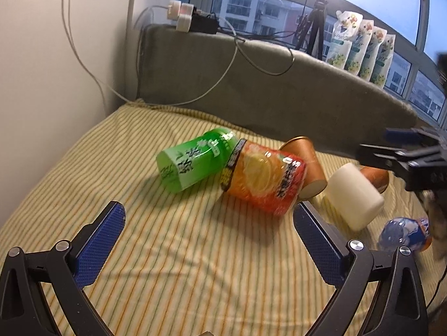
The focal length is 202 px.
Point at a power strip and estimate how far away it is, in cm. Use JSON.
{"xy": [193, 18], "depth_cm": 40.1}
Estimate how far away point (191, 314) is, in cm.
13.7
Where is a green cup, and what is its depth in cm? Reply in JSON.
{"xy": [195, 159], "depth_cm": 25.4}
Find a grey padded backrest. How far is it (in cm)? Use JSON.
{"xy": [278, 83], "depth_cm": 42.7}
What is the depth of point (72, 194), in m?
0.222
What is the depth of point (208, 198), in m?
0.271
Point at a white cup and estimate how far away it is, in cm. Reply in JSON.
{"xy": [354, 198], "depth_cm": 23.1}
